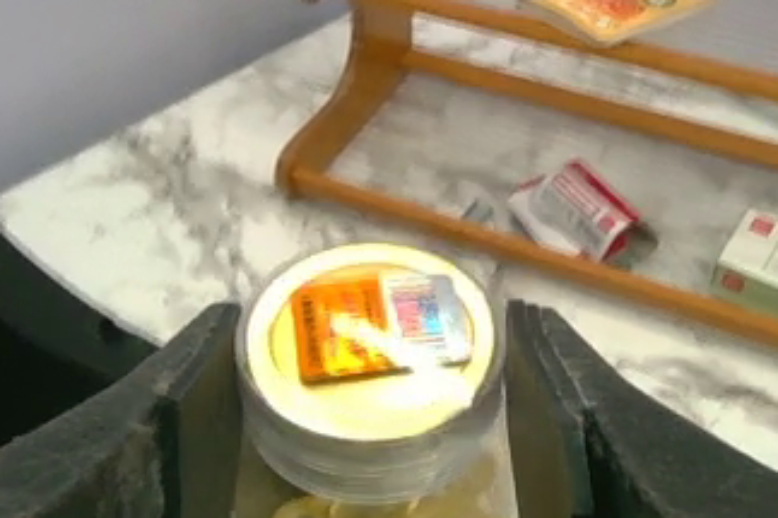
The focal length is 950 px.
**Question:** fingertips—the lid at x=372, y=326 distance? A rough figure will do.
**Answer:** around 1 cm

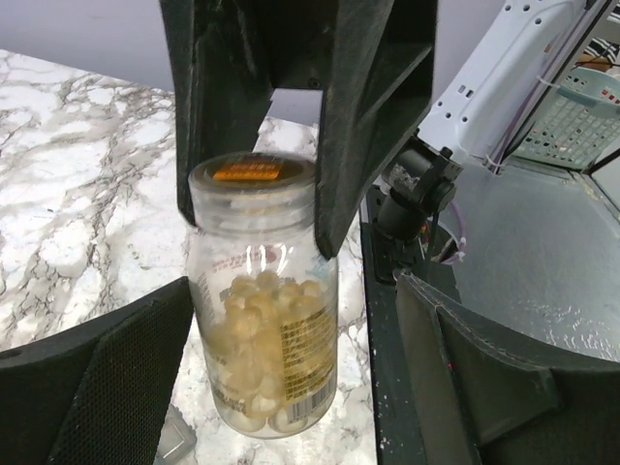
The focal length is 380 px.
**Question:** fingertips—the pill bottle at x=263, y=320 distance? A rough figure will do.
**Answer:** around 4 cm

